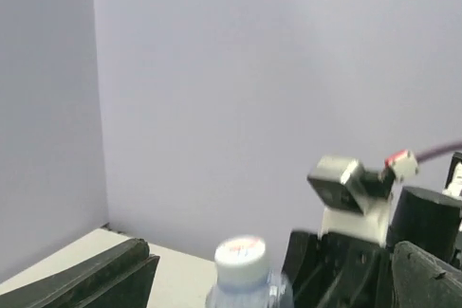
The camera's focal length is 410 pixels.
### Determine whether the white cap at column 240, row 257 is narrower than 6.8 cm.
Yes

